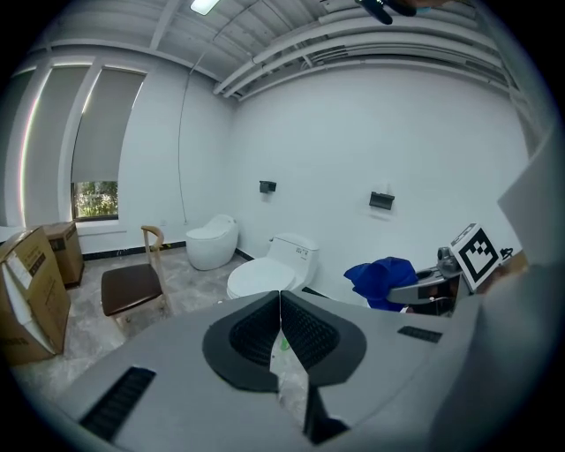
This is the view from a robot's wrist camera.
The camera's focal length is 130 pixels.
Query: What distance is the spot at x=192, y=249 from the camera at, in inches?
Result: 48.8 inches
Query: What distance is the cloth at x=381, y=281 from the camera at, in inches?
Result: 6.8 inches
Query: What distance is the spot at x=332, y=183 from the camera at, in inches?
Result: 41.9 inches
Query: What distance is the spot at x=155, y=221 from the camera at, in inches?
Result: 54.6 inches
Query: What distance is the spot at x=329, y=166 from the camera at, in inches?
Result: 41.7 inches
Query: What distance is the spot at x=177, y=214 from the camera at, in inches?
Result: 62.9 inches
